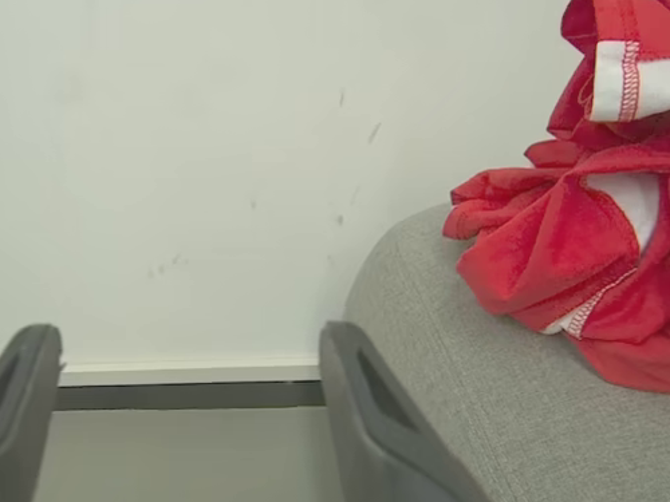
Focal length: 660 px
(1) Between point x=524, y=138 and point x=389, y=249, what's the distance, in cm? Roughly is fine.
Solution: 24 centimetres
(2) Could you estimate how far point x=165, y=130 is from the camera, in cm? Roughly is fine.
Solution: 65 centimetres
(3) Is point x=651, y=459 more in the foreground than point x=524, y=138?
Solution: yep
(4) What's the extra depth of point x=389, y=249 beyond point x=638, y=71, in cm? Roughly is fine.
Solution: 22 centimetres
